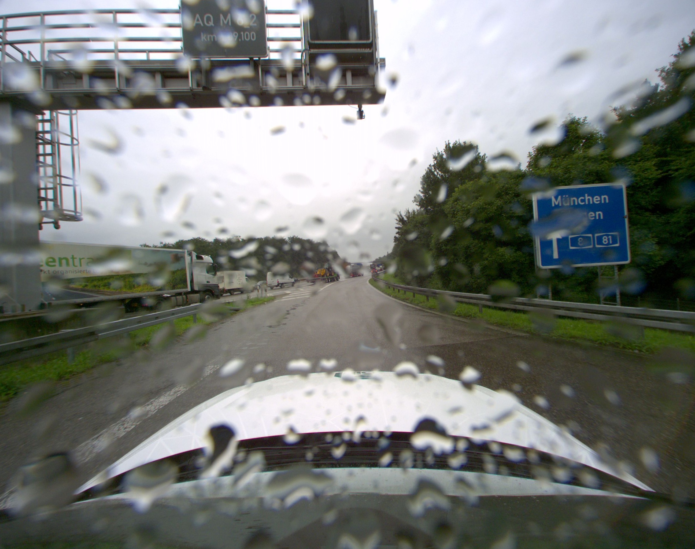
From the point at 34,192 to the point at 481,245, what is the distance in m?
15.2

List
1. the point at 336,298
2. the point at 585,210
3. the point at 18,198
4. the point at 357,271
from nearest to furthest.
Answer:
the point at 18,198 < the point at 585,210 < the point at 336,298 < the point at 357,271

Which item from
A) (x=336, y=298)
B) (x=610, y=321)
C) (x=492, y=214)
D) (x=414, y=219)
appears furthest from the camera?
(x=414, y=219)

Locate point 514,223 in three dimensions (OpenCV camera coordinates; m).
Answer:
(7.64, -2.31, 12.26)

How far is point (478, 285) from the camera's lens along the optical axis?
42.6 feet

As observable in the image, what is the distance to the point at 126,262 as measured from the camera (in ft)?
46.7

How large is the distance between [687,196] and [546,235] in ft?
58.0

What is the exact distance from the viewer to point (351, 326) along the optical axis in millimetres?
7729

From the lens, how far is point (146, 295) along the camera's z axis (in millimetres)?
15135

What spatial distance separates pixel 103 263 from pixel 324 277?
32.3m

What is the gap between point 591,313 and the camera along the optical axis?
5.09 meters

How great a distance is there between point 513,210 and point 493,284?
349cm

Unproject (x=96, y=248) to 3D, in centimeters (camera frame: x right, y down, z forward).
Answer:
(-1280, -120, 1303)

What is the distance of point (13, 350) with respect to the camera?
3872mm

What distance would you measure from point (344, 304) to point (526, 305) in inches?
317

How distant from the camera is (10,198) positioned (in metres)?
5.63

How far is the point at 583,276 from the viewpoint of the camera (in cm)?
1061

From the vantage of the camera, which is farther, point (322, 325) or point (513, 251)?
point (513, 251)

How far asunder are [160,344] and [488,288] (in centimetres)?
1309

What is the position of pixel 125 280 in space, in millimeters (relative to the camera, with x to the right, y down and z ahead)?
(-12353, 403, 14185)

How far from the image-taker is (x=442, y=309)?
9831mm

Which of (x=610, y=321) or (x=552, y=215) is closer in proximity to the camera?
(x=610, y=321)

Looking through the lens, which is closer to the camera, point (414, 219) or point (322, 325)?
point (322, 325)
